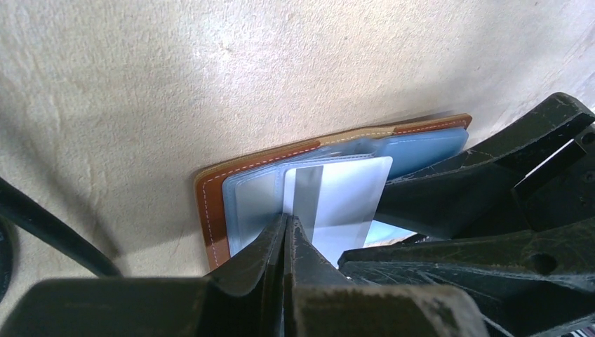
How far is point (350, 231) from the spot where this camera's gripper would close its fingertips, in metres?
0.049

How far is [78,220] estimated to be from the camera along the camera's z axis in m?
0.102

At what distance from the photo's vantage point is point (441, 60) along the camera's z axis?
15.0 centimetres

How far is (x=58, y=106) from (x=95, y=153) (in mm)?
17

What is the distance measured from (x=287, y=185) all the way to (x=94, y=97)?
8.1 centimetres

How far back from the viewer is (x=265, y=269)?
0.081 metres

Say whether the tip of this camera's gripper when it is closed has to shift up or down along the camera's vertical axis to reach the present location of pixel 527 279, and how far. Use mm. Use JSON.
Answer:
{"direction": "down", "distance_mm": 19}

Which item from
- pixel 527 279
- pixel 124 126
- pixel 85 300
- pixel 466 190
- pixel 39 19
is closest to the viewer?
pixel 85 300

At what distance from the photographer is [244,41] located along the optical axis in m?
0.094

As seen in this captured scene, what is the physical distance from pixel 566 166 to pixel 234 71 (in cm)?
15.5

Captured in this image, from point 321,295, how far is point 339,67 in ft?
0.342

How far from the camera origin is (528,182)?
6.08 inches

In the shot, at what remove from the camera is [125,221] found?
112mm

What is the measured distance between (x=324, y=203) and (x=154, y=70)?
0.101 metres

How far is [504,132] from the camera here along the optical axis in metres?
0.154

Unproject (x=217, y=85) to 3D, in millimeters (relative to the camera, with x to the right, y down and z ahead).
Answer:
(-28, -28, 99)

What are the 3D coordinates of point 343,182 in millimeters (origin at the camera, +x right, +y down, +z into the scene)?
(21, 6, 154)

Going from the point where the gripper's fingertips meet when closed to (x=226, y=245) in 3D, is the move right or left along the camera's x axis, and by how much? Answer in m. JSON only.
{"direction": "left", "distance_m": 0.028}

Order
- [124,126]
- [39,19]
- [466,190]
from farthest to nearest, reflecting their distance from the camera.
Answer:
[466,190] > [124,126] > [39,19]

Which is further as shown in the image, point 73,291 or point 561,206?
point 561,206

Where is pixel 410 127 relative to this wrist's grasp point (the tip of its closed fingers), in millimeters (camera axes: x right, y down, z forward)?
(67, -48, 14)

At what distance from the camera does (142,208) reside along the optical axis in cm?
11.3

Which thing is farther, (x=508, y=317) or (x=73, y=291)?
(x=508, y=317)

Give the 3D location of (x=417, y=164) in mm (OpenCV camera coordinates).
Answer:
(68, -4, 178)

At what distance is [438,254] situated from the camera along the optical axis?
12.5 centimetres

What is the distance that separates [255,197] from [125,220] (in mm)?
51

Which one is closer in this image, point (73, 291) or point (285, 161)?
point (73, 291)
